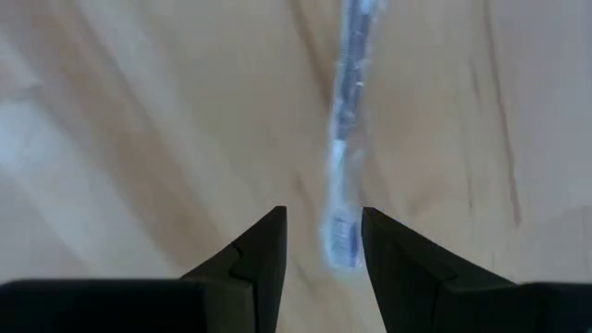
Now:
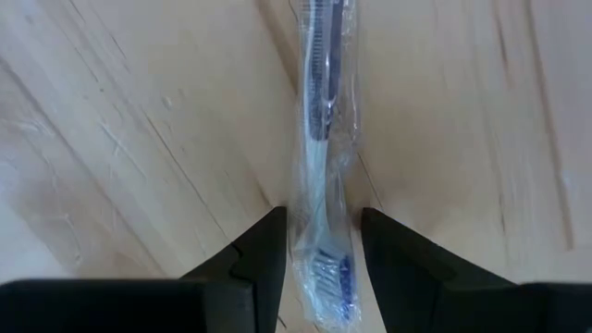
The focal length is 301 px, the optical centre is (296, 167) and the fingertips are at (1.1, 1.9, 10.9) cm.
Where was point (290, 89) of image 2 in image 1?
[321, 97]
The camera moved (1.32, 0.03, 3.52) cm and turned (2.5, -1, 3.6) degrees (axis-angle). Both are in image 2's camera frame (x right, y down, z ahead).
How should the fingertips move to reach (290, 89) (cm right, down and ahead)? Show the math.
Match in image 1: (321, 97)
Lens distortion: small
Corrected for the turn = (321, 97) rotated by (-2.5, 1, -3.6) degrees = (322, 109)
Shift in x = 322 - 290 = 32 px
Pixels from centre = 322 - 296 = 26 px
Depth = (focal length * move right - pixels from centre * move ahead) / shift = (301 * 1.32 - 26 * 3.52) / 32 = (397.32 - 91.52) / 32 = 305.8 / 32 = 9.6 cm
Right of the camera = (x - centre x) * depth / focal length = (290 - 296) * 9.6 / 301 = -0.2 cm
Down from the camera = (y - centre y) * depth / focal length = (89 - 167) * 9.6 / 301 = -2.5 cm
Offset = (right, down, depth) - fingertips = (-0.2, -2.5, 9.6) - (1.1, 1.9, 10.9) = (-1.3, -4.4, -1.3) cm
Between the fingers? no
